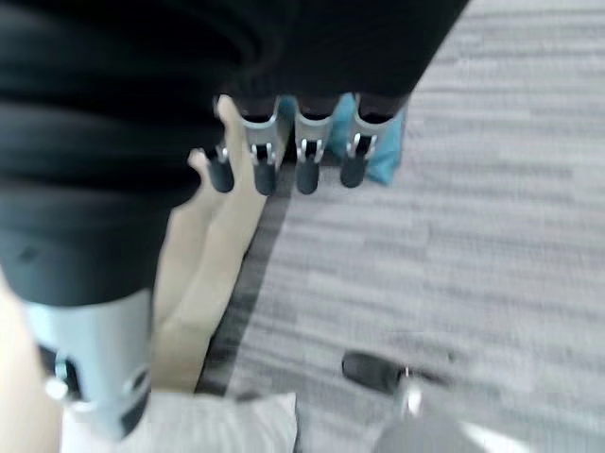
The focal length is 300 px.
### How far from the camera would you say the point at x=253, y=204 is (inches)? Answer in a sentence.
By my estimate, the point at x=253, y=204 is 25.8 inches from the camera.

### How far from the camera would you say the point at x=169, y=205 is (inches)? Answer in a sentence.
By my estimate, the point at x=169, y=205 is 2.4 inches from the camera.

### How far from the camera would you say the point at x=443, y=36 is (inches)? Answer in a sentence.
By my estimate, the point at x=443, y=36 is 2.8 inches from the camera.

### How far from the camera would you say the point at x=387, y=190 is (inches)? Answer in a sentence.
By my estimate, the point at x=387, y=190 is 27.0 inches from the camera.

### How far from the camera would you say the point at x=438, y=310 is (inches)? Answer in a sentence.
By my estimate, the point at x=438, y=310 is 22.0 inches from the camera.

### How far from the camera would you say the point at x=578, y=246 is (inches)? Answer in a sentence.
By my estimate, the point at x=578, y=246 is 20.9 inches from the camera.

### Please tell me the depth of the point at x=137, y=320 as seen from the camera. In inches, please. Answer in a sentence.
Relative to the camera, the point at x=137, y=320 sits at a depth of 2.5 inches.

